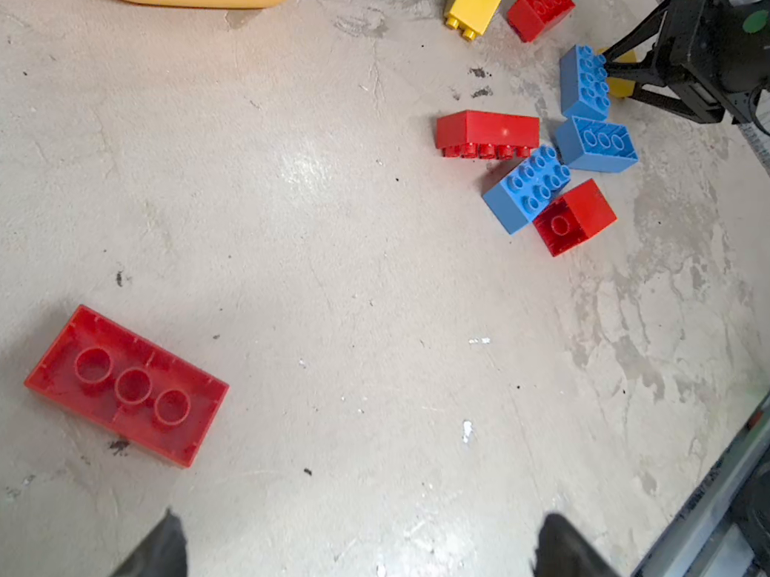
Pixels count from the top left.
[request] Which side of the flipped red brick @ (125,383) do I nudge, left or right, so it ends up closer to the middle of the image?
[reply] left
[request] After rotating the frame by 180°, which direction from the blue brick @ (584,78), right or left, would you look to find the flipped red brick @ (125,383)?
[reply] right
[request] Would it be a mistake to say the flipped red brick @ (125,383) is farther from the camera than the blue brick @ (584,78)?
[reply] yes
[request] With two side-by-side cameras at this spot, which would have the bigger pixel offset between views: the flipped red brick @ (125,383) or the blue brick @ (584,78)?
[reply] the flipped red brick
